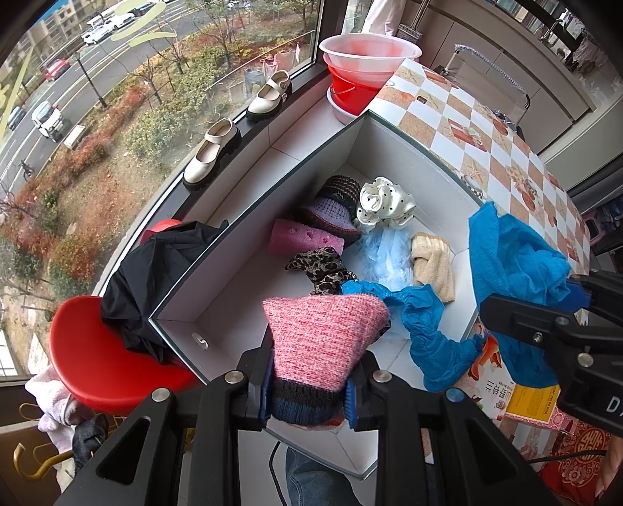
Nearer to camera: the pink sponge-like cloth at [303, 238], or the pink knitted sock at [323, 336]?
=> the pink knitted sock
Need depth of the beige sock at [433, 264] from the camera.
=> 22.9 cm
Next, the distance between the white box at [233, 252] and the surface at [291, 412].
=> 15.9 cm
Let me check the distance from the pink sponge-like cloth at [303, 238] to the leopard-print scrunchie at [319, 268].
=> 3.2 cm
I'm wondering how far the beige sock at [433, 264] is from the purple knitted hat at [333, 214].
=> 11.4 cm
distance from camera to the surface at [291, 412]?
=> 6.9 cm
